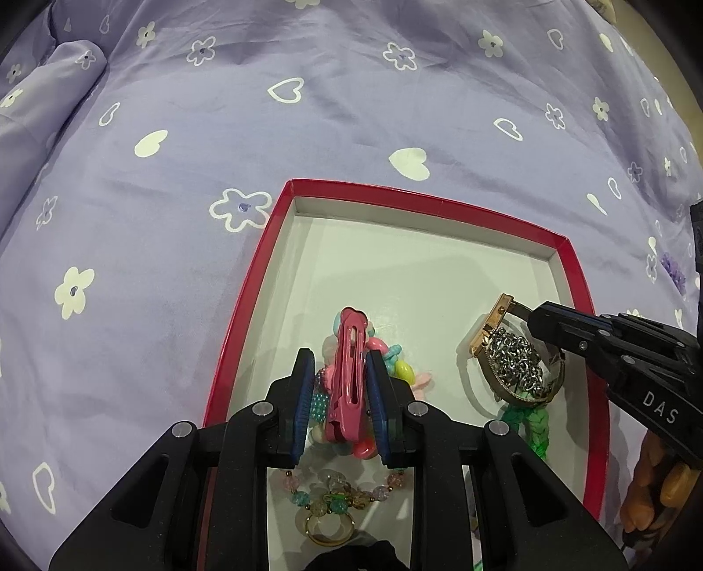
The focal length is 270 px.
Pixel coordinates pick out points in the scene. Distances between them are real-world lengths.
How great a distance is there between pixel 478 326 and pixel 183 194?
0.700 ft

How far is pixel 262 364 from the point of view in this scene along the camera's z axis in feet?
0.41

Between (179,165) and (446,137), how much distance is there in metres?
0.24

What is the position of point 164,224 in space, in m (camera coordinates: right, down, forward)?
(-0.118, -0.044, 0.152)

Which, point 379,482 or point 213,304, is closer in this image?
point 379,482

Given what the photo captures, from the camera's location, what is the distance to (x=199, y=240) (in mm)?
150

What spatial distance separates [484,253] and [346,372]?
127 mm

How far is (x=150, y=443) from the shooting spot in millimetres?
96

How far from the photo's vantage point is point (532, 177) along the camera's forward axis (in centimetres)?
20.2

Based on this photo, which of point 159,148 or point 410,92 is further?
point 410,92

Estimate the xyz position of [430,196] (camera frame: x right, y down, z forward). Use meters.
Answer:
(0.058, -0.058, 0.158)

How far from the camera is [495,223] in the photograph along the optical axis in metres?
0.16

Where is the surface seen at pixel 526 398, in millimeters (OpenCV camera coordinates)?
(95, 55, 106)

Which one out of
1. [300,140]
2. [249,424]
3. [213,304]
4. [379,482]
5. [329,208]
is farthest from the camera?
[300,140]

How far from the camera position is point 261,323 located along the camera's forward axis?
0.441 ft

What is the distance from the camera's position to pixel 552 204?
193 millimetres

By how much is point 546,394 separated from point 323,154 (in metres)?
0.22

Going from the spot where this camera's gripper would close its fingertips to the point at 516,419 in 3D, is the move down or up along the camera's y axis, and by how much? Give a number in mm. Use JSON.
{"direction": "down", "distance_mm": 32}

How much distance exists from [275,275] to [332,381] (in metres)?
0.07

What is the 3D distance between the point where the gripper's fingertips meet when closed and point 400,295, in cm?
5.0

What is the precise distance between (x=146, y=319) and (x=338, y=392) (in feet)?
0.37

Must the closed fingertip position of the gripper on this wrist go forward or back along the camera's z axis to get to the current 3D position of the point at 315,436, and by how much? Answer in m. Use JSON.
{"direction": "back", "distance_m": 0.020}

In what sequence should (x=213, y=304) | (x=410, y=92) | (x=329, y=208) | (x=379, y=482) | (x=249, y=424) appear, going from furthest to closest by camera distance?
1. (x=410, y=92)
2. (x=329, y=208)
3. (x=213, y=304)
4. (x=379, y=482)
5. (x=249, y=424)

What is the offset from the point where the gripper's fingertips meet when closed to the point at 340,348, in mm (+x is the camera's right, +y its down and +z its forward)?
(1, -8, -10)

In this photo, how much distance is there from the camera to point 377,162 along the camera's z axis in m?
0.20

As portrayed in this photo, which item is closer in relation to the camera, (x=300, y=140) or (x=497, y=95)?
(x=300, y=140)

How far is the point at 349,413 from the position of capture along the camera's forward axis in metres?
0.10
